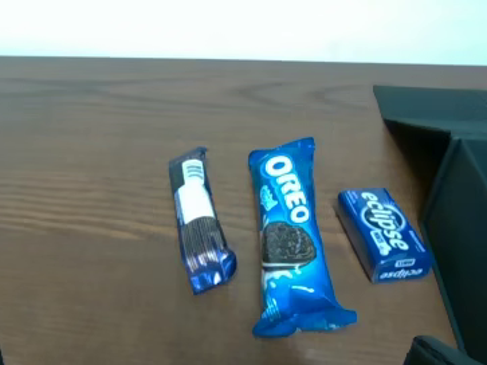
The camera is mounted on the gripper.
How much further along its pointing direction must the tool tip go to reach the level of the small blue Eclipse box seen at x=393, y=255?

roughly 171 mm

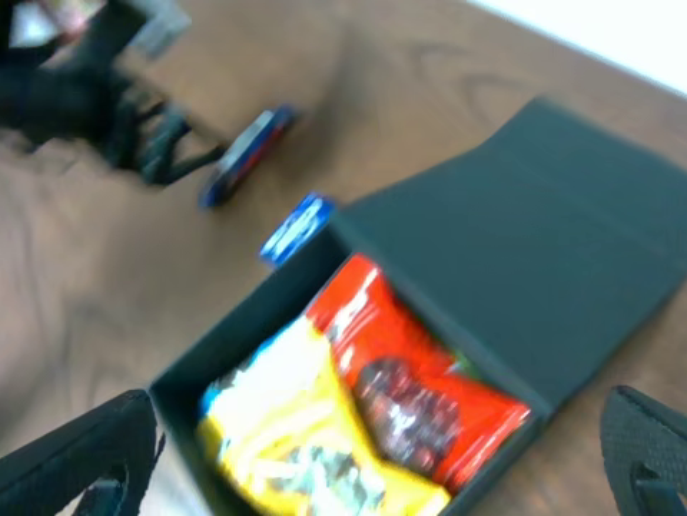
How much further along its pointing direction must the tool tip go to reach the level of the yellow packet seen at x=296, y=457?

roughly 139 mm

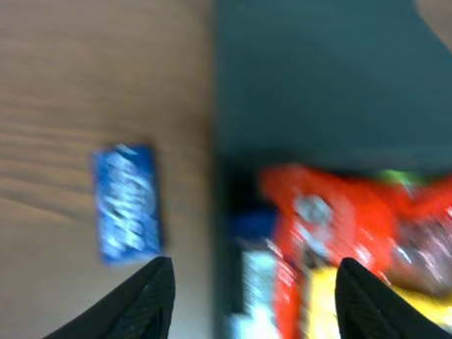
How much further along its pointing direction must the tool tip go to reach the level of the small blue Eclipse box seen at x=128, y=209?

roughly 105 mm

